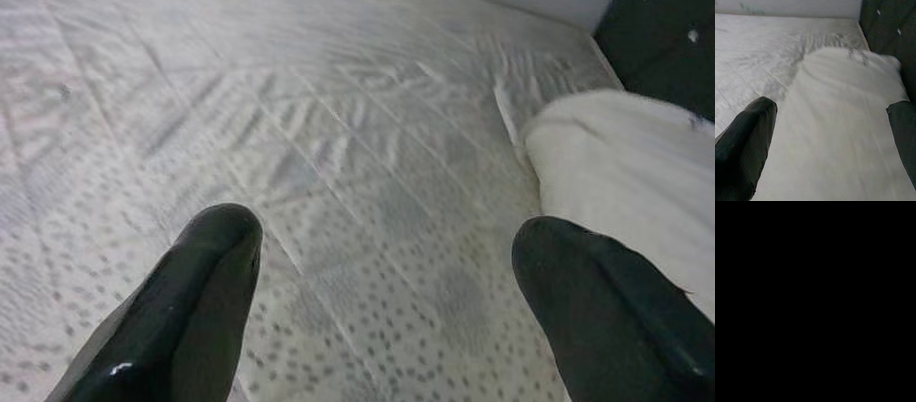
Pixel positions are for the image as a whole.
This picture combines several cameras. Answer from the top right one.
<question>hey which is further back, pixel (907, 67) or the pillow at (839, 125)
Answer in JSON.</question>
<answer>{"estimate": "pixel (907, 67)"}</answer>
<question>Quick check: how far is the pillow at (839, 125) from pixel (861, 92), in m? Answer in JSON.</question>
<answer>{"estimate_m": 0.10}</answer>
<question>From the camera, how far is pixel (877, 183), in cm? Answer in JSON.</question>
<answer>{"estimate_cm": 23}</answer>
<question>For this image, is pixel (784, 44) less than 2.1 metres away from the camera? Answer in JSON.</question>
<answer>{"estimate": true}</answer>
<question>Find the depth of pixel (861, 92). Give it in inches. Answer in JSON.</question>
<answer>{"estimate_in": 14}</answer>
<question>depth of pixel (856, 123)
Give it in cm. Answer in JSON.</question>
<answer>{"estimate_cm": 29}</answer>
